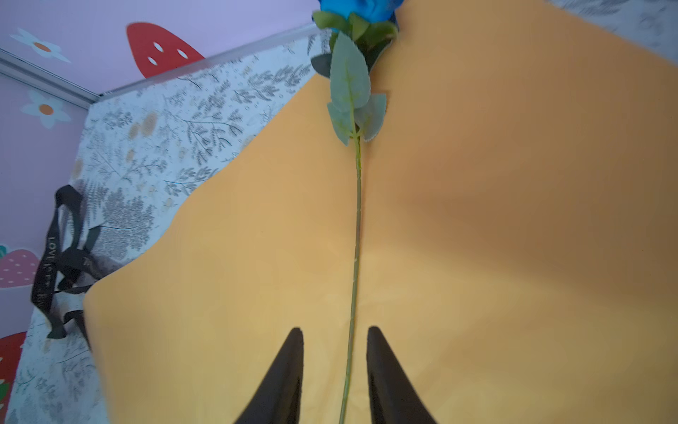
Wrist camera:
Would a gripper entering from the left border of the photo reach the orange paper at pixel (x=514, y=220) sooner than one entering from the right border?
no
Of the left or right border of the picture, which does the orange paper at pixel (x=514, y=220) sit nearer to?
right
